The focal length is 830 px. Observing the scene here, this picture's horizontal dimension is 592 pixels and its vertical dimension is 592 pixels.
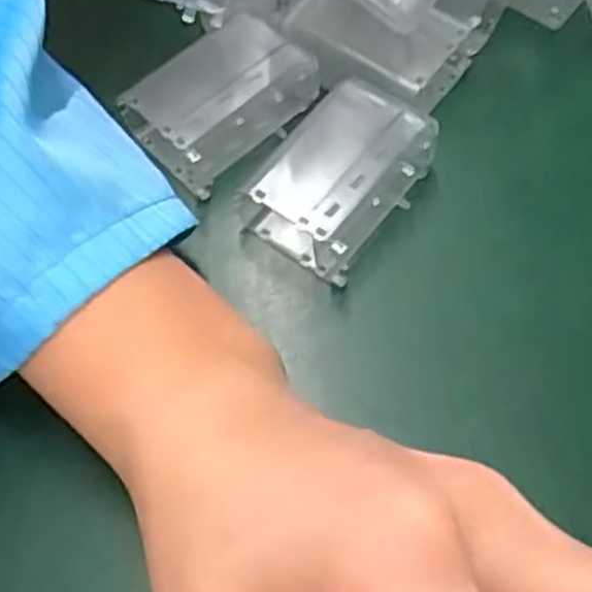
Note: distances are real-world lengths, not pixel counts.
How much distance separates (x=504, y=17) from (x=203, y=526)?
22.3 cm

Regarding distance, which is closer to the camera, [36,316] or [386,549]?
[386,549]

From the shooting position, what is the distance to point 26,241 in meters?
0.196

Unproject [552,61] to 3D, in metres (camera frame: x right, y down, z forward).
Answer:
(0.090, -0.082, 0.299)

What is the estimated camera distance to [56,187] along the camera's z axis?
0.653 ft

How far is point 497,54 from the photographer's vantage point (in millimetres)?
300

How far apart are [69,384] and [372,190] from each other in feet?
0.357

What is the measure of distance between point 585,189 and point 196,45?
139 millimetres

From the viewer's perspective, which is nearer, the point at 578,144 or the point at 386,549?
the point at 386,549

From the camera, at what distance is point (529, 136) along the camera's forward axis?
0.286 m

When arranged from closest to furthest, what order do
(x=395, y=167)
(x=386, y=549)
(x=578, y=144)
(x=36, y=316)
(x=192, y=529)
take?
(x=386, y=549) → (x=192, y=529) → (x=36, y=316) → (x=395, y=167) → (x=578, y=144)

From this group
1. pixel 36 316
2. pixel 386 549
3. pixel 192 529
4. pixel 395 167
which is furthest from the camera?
pixel 395 167

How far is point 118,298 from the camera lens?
198 millimetres

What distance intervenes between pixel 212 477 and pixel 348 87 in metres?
0.153

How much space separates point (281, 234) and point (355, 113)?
0.045m

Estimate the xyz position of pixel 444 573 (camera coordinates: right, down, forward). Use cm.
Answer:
(2.4, 4.4, 13.0)

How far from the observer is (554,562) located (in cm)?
14.2

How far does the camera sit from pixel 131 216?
216mm

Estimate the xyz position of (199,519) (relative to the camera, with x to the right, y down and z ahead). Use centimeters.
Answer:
(-1.9, 4.3, 15.7)

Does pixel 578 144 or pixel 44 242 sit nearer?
pixel 44 242

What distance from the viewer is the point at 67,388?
19.6 centimetres

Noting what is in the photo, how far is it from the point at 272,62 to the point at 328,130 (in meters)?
0.032

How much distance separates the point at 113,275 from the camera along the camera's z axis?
0.202 meters
